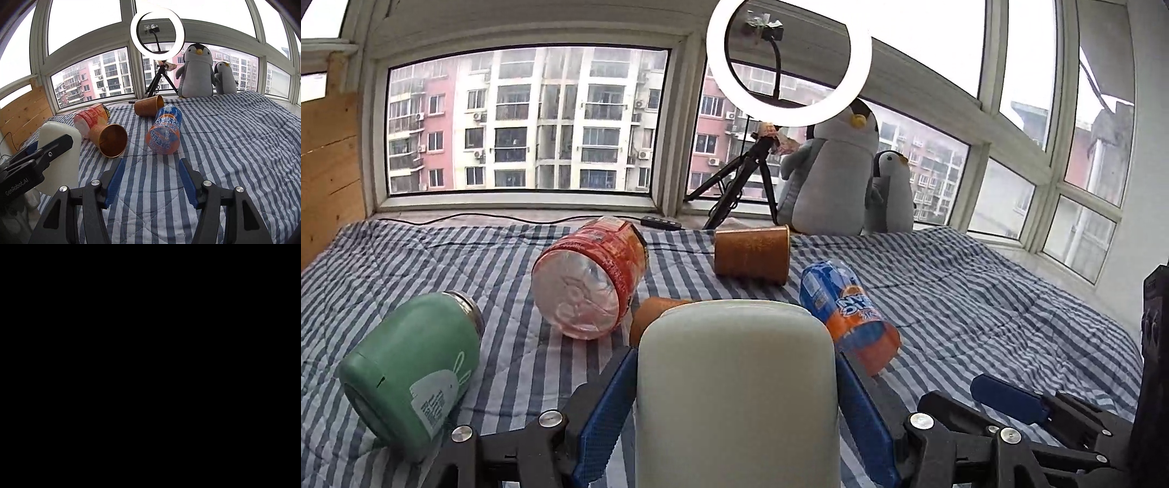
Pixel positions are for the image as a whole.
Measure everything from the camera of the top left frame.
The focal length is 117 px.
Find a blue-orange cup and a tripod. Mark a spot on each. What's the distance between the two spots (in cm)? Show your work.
Blue-orange cup: pixel (165, 131), depth ≈ 20.1 cm
Tripod: pixel (161, 69), depth ≈ 45.7 cm
Gap across the image ≈ 26.9 cm
Depth gap = 45.7 - 20.1 = 25.6 cm
Straight-line distance = sqrt(gap across the image^2 + depth gap^2) = sqrt(26.9^2 + 25.6^2) = 37.1 cm
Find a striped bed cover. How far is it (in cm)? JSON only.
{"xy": [226, 150], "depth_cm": 20.9}
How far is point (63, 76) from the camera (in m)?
0.558
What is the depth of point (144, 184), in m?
0.175
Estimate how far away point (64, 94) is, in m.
0.636
